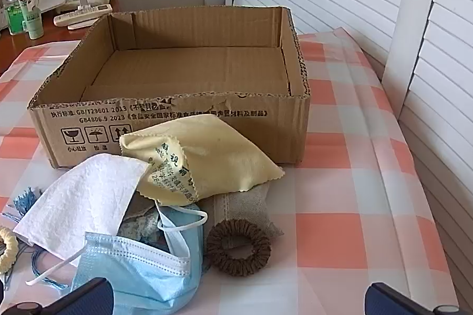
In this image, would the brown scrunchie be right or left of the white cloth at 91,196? right
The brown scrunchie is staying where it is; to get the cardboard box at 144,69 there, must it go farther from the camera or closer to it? closer
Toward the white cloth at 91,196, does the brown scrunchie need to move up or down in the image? up
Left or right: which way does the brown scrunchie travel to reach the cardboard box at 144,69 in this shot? left
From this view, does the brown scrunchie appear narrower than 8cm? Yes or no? Yes.
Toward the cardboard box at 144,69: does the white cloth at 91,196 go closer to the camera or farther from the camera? farther
